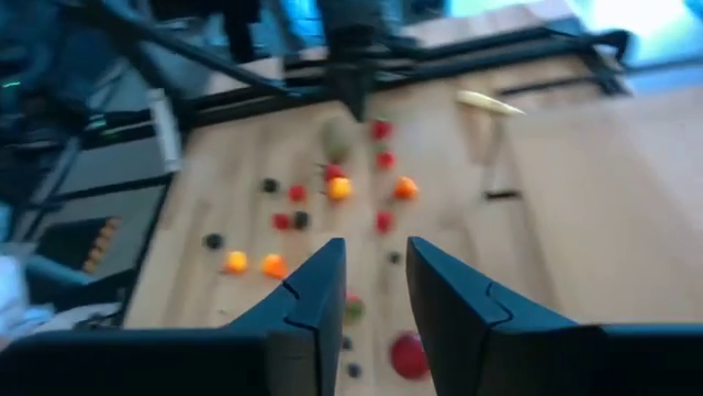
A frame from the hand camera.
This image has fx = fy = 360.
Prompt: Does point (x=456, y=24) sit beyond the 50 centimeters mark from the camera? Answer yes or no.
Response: yes

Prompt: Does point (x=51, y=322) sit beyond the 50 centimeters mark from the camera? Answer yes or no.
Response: yes

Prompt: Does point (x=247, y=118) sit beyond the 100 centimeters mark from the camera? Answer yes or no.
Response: no

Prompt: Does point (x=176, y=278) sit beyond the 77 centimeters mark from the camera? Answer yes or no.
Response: no

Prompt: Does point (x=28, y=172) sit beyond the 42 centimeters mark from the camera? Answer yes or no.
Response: yes

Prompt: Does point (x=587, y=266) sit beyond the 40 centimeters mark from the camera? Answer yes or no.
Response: no

